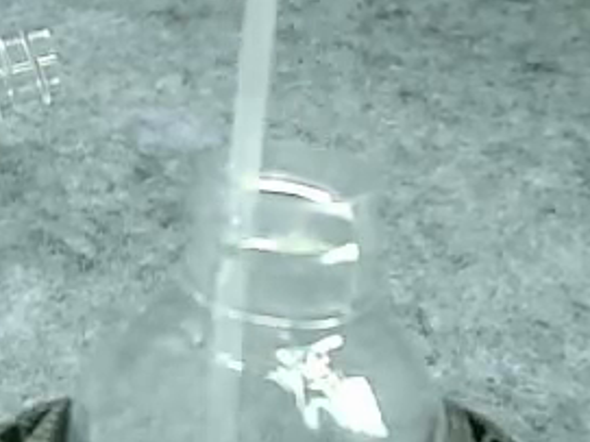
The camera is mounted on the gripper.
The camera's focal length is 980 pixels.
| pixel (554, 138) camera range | 0.238m |
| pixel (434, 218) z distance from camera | 0.223m |
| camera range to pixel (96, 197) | 0.225m |
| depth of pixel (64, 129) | 0.238m |
